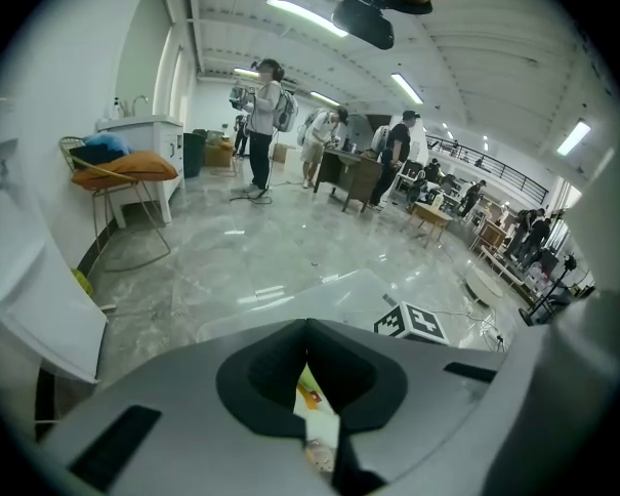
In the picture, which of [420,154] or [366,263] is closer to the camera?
[366,263]

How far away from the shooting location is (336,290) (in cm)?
96.0

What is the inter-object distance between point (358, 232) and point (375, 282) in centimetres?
92.7

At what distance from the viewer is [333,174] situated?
2.719 m

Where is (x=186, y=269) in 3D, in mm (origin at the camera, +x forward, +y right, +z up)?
(769, -732, -130)

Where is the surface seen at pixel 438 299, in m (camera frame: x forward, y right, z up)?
(1.150, 1.155, -0.473)

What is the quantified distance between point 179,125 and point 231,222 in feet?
3.246

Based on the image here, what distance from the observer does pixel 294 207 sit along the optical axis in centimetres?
210.9

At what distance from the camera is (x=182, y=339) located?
470 millimetres

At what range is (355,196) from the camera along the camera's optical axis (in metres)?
2.306

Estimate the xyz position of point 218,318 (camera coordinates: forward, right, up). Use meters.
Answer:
(0.609, -0.409, -0.321)

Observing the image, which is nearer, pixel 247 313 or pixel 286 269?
pixel 247 313

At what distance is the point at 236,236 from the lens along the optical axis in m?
1.189

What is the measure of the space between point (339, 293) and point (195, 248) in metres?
1.022

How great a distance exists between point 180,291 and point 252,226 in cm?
85.8

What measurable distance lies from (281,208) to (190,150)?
1.685 metres

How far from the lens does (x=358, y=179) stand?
7.045ft

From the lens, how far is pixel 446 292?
1280 mm

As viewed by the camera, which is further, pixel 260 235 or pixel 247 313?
pixel 260 235

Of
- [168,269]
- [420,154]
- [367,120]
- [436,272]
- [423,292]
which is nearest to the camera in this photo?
[168,269]

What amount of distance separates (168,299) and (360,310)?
3.386ft

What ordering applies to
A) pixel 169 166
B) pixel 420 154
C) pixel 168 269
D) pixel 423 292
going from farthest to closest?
pixel 420 154 → pixel 423 292 → pixel 168 269 → pixel 169 166

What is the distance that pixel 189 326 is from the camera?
52.6 centimetres
